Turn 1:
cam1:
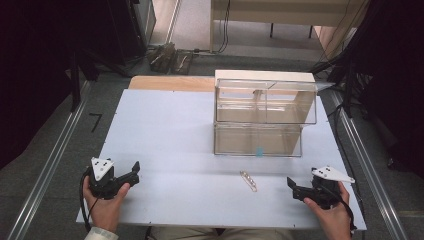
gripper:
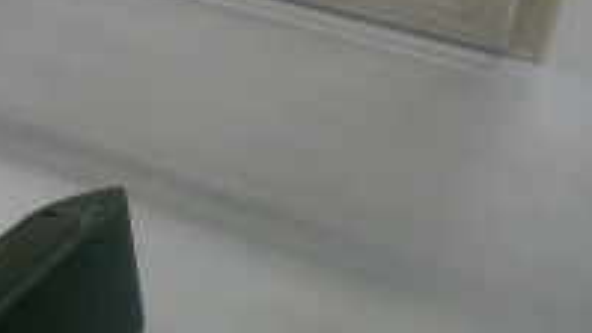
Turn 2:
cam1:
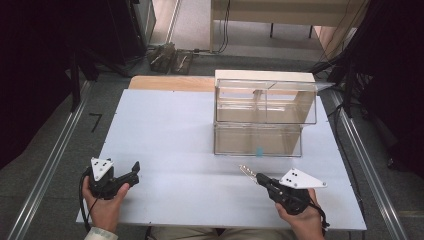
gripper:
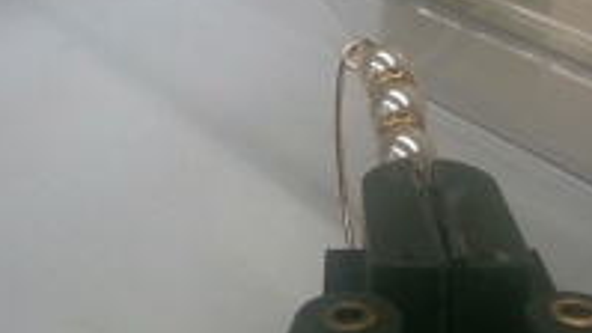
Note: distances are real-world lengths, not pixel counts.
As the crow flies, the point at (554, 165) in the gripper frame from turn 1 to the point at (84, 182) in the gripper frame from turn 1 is 4 inches.
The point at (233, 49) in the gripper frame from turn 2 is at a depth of 12 inches.
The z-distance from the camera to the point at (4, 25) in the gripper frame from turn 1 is 8 inches.
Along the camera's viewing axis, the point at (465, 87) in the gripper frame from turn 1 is 6 inches out.
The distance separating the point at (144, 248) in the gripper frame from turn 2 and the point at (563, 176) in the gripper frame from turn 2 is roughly 6 inches.
